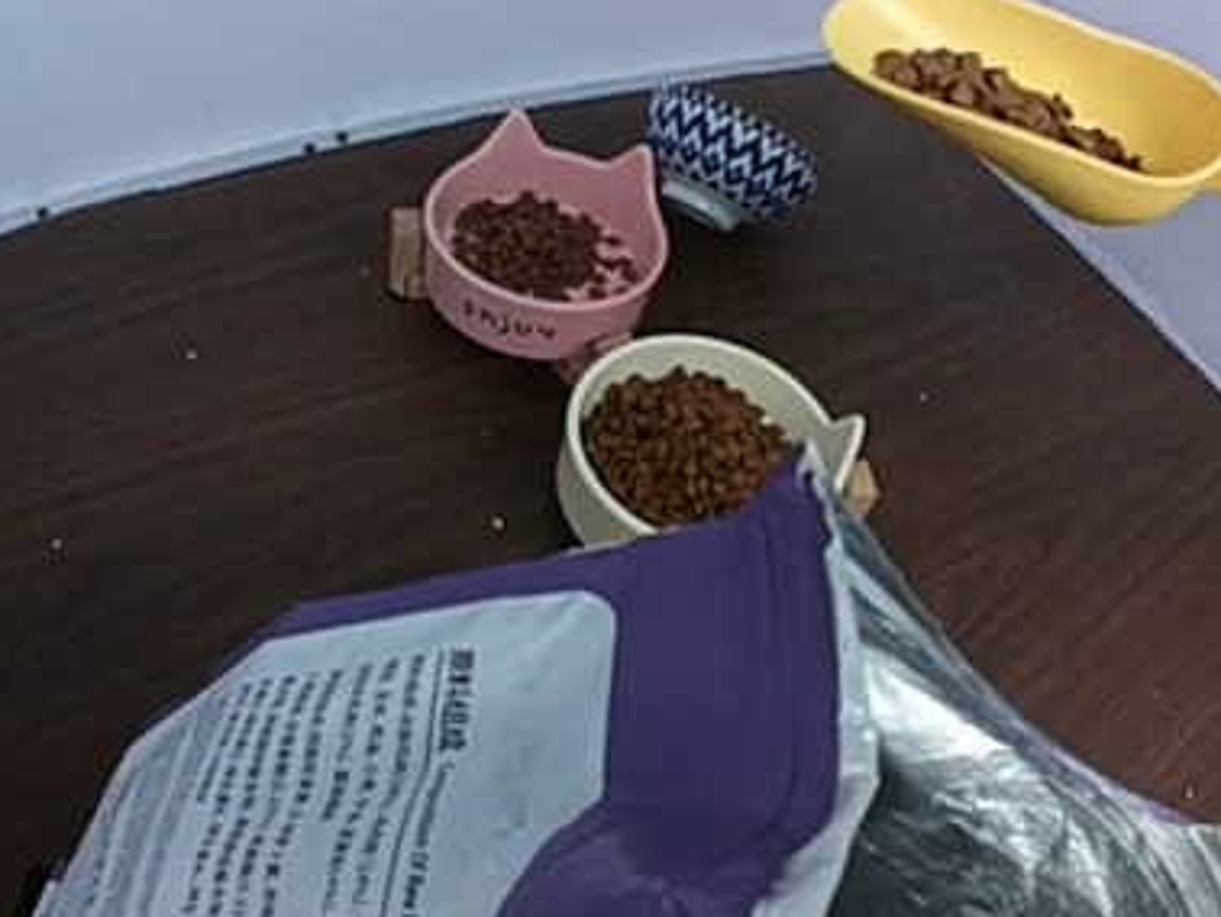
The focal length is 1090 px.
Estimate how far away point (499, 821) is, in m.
0.139
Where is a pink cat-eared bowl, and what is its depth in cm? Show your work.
Location: (618, 192)
Edges: (424, 206), (660, 275)
Size in the image = sqrt((660 - 424)^2 + (275 - 206)^2) = 246 px
Physical size ≈ 12.9 cm
Depth = focal length * physical size / size in the image = 1090 * 12.9 / 246 = 57.2 cm
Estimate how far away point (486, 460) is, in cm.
50.1
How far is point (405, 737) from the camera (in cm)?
15.7
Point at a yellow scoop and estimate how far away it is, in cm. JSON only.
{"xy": [1206, 143], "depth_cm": 28.2}
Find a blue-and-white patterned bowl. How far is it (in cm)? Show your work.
Location: (731, 175)
Edges: (646, 128), (799, 205)
Size in the image = sqrt((799 - 646)^2 + (205 - 128)^2) = 171 px
Physical size ≈ 10.0 cm
Depth = focal length * physical size / size in the image = 1090 * 10.0 / 171 = 63.7 cm
